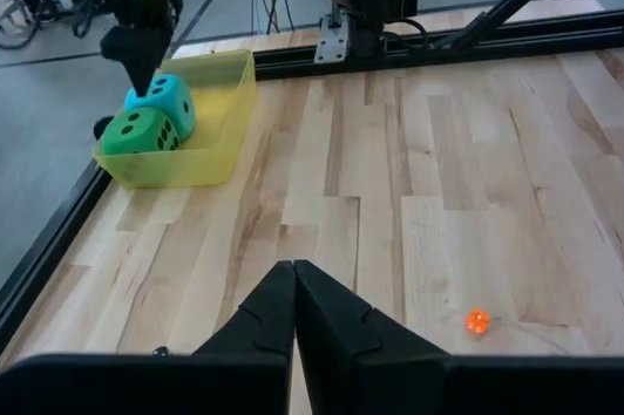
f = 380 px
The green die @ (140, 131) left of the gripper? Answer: Yes
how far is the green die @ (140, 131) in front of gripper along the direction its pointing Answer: 0.389 meters in the pointing direction.
